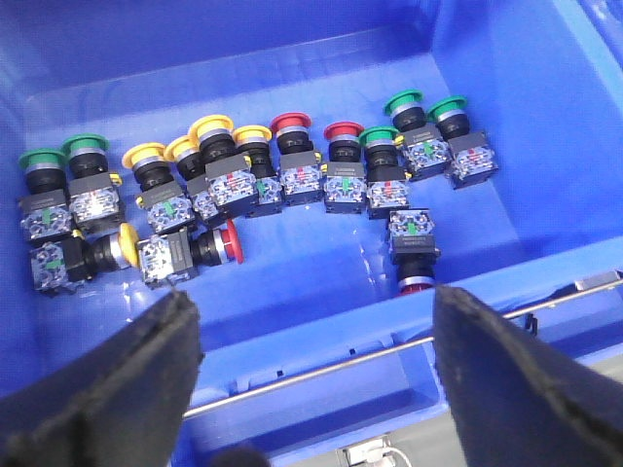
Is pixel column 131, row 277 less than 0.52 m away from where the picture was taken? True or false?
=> True
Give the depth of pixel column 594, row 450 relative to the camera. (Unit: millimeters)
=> Around 55 mm
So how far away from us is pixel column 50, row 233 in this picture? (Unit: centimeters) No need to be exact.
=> Around 37 cm
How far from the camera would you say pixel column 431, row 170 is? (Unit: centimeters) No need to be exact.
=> Around 42 cm
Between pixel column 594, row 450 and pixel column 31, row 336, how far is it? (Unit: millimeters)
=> Around 381 mm
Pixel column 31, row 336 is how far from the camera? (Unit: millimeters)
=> Around 349 mm
